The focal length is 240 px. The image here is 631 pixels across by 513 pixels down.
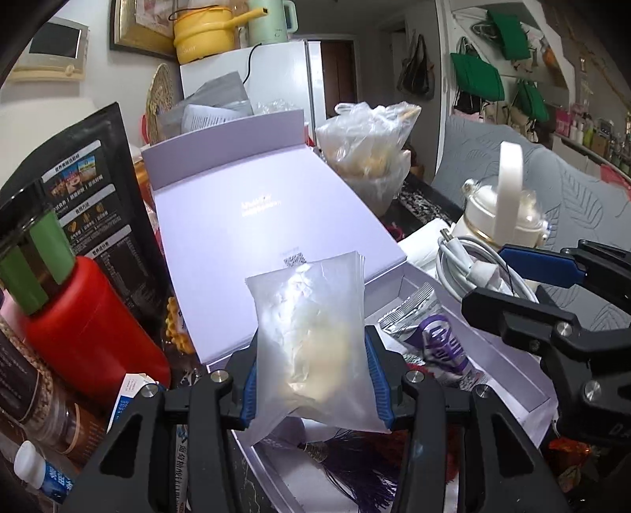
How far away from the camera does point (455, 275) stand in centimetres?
9.7

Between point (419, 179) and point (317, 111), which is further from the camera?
point (317, 111)

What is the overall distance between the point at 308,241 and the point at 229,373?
0.171 meters

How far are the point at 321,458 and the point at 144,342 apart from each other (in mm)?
185

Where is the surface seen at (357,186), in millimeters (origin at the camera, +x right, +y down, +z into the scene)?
(68, -127, 362)

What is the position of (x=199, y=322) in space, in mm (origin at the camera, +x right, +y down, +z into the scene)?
(-95, 46, 180)

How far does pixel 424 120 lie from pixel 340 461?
2321 mm

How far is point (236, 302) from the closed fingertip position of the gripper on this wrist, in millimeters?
91

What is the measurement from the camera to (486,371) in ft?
0.603

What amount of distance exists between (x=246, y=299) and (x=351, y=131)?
0.266 metres

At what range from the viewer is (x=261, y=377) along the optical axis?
87mm

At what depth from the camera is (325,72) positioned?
8.882 feet

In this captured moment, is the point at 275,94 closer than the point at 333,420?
No

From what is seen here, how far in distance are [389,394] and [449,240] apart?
2.89 inches

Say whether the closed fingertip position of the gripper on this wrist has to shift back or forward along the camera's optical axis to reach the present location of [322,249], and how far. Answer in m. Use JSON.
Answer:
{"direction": "forward", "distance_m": 0.102}

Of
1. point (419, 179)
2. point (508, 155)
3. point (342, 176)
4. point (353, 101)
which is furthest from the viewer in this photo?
point (353, 101)

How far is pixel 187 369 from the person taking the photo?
0.712ft

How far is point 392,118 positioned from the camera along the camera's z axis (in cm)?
31.6

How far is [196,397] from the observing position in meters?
0.064

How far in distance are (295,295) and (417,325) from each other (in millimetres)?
124

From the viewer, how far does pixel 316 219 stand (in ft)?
0.822

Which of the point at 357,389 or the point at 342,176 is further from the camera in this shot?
the point at 342,176

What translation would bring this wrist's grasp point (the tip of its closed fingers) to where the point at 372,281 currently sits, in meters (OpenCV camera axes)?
(0.056, -0.021, 0.097)

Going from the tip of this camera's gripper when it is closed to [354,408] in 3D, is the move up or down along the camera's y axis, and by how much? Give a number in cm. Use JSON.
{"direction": "down", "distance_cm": 2.7}

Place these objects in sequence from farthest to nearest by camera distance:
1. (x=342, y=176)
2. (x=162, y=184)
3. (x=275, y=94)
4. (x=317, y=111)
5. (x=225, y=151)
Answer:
(x=317, y=111)
(x=275, y=94)
(x=342, y=176)
(x=225, y=151)
(x=162, y=184)

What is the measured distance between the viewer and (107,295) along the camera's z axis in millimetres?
140

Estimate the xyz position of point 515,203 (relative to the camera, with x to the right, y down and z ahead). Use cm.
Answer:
(14.6, -4.6, 12.6)
